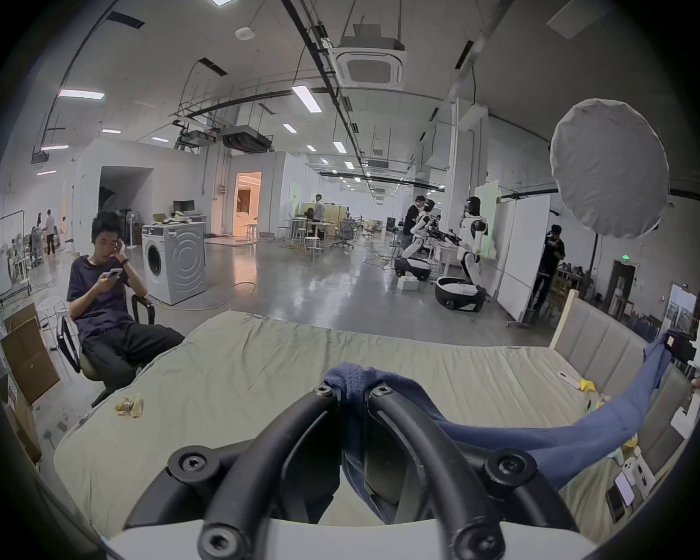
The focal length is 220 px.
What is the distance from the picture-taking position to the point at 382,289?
3.304m

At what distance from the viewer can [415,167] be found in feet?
22.367

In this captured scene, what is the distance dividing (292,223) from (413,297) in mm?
4897

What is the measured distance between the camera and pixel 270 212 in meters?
6.444

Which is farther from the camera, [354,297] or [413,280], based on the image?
[413,280]

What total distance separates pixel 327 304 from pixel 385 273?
1.937 metres

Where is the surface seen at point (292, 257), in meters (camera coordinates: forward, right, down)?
(4.699, -1.294, -0.510)

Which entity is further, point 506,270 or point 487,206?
point 487,206

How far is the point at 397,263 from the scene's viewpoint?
3963 millimetres

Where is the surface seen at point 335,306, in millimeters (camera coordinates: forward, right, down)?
(2543, -167, 315)

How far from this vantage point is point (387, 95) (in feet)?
15.351

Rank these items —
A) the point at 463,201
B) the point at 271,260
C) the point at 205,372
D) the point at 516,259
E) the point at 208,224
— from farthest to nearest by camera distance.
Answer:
the point at 208,224
the point at 463,201
the point at 271,260
the point at 516,259
the point at 205,372

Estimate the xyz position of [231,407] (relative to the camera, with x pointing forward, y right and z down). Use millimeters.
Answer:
(485, -338, 361)

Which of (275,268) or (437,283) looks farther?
(275,268)

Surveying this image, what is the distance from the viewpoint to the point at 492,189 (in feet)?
10.396

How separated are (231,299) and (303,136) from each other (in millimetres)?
6723

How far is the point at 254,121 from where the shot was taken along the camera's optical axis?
5217 mm

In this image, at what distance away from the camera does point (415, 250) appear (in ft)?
12.752

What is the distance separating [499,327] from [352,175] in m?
6.363

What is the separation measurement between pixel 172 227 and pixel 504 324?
13.224 ft

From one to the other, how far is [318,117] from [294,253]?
15.033 feet

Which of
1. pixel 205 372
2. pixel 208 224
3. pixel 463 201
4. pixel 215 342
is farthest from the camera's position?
pixel 208 224

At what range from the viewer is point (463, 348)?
3.054 ft
